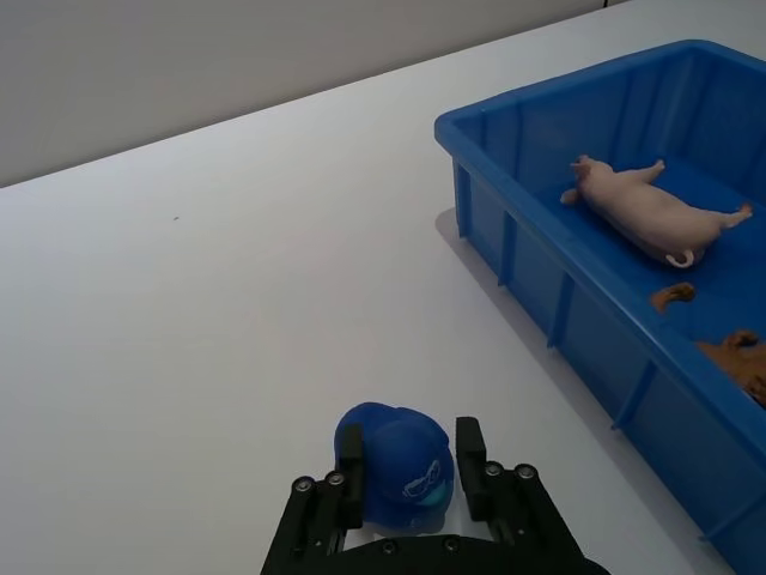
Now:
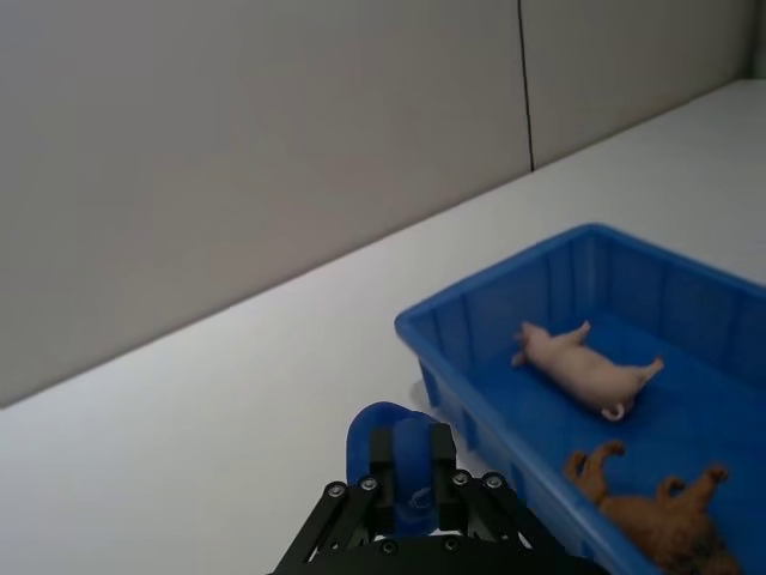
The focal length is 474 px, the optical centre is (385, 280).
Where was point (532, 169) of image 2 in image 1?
[604, 5]
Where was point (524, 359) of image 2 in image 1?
[578, 197]
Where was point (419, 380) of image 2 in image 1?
[449, 208]
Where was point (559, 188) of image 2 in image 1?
[634, 29]
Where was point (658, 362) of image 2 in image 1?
[746, 210]
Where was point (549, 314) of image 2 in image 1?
[612, 153]
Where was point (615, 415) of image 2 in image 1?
[682, 262]
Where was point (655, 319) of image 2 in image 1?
[745, 167]
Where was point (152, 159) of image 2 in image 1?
out of view
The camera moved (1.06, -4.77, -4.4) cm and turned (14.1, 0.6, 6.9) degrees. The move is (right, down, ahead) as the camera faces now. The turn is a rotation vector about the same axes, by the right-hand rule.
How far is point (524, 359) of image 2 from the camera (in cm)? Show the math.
Same point in image 1: (578, 197)
Lens distortion: small
With the camera's turn undone = (578, 197) rotated by (-14.1, -0.6, -6.9) degrees = (565, 293)
Shift in y = 293 − 359 = -66 px
Pixels from centre = 293 − 280 = 13 px
Depth = (focal length × move down − pixels from centre × move ahead) ÷ shift = (474 × (-4.77) − 13 × (-4.4)) ÷ (-66) = (-2260.98 − (-57.2)) ÷ (-66) = -2203.78 ÷ (-66) = 33.4 cm
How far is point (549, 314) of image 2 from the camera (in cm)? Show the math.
Same point in image 1: (612, 153)
Lens distortion: small
With the camera's turn undone = (612, 153) rotated by (-14.1, -0.6, -6.9) degrees = (588, 248)
Shift in y = 248 − 314 = -66 px
Pixels from centre = 248 − 280 = -32 px
Depth = (focal length × move down − pixels from centre × move ahead) ÷ shift = (474 × (-4.77) − (-32) × (-4.4)) ÷ (-66) = (-2260.98 − 140.8) ÷ (-66) = -2401.78 ÷ (-66) = 36.4 cm
